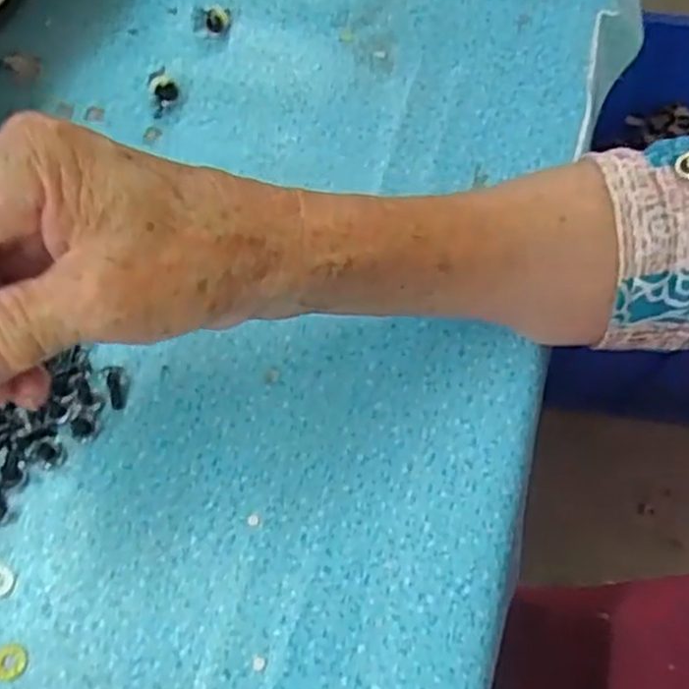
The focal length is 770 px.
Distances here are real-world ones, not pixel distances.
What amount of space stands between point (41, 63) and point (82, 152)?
227 millimetres

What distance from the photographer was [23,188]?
0.201 meters

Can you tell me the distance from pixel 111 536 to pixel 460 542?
129 millimetres

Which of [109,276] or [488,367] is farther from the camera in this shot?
[488,367]

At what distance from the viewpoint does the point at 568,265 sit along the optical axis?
283mm

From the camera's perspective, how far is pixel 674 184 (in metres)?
0.291

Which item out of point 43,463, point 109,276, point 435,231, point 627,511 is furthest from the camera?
point 627,511

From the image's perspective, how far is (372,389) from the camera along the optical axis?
31.6 cm

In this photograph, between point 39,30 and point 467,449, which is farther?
point 39,30

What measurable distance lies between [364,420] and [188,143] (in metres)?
0.166

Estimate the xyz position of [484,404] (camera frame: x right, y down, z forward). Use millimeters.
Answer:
(55, 24, 312)

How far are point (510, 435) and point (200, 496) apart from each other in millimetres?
123

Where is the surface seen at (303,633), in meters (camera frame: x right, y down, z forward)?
(-0.015, 0.101, 0.273)

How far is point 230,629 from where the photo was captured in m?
0.273

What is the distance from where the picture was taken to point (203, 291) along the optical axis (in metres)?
0.219

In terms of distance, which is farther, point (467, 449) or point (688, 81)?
point (688, 81)

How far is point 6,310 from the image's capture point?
0.695 ft

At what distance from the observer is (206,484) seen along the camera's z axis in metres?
0.297

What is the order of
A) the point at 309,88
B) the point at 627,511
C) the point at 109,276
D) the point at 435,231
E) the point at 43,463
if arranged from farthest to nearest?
the point at 627,511, the point at 309,88, the point at 43,463, the point at 435,231, the point at 109,276

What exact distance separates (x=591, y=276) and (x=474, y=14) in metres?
0.192

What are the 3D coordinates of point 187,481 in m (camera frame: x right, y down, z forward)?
(-0.061, 0.053, 0.297)

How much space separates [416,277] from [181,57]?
0.210m

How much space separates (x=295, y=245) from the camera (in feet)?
0.766
